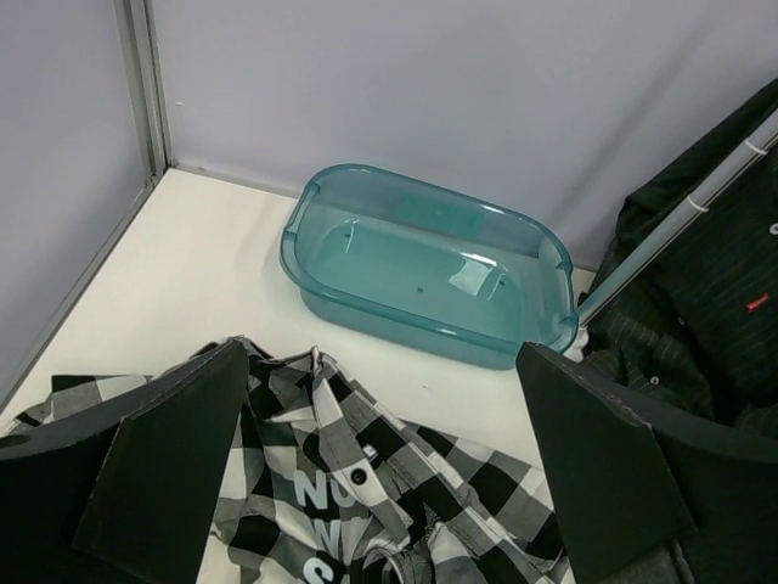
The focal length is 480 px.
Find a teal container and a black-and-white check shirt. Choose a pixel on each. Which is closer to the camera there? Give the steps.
Teal container: pixel (398, 258), depth ≈ 68.3 cm
Black-and-white check shirt: pixel (428, 517), depth ≈ 40.0 cm
Compare the depths: 40.0 < 68.3
Answer: black-and-white check shirt
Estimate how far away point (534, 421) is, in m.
0.138
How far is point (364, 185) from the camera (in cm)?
67.5
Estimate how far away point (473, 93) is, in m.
0.594
